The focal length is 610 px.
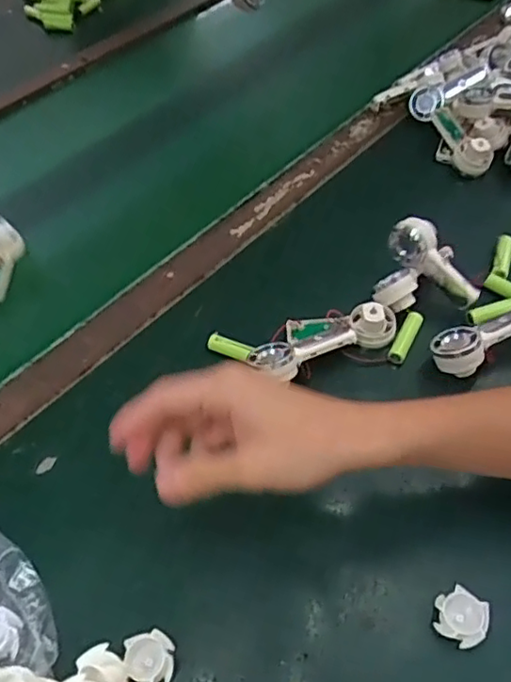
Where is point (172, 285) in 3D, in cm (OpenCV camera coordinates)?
(-8.1, -5.4, 60.0)

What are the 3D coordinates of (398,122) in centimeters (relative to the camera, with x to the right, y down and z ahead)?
(17.4, -26.5, 74.1)

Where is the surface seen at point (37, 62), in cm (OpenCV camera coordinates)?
(-33.6, -42.8, 94.0)

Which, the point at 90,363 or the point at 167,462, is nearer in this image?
the point at 167,462

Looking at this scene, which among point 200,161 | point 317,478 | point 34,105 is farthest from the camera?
point 34,105

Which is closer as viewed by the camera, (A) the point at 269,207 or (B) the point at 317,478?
(B) the point at 317,478

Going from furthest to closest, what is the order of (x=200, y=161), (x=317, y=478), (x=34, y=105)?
(x=34, y=105)
(x=200, y=161)
(x=317, y=478)

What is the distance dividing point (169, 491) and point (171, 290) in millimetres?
277

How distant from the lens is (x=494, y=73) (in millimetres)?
704

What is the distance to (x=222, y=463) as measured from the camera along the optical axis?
1.150 ft

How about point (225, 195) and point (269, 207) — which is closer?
point (269, 207)

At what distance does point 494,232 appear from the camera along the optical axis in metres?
0.677

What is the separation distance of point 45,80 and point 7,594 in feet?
2.343

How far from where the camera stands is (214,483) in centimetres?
34.9

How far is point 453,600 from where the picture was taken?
0.391 m

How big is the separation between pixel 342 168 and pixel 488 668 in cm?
51.4

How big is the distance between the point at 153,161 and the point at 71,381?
0.329 meters

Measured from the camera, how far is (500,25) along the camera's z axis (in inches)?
31.67

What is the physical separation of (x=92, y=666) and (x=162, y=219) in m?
0.576

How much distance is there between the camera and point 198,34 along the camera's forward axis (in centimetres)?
117.0

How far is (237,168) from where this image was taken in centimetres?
72.3

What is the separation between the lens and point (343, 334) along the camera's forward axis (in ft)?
1.672

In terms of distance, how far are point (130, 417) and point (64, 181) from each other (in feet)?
1.652
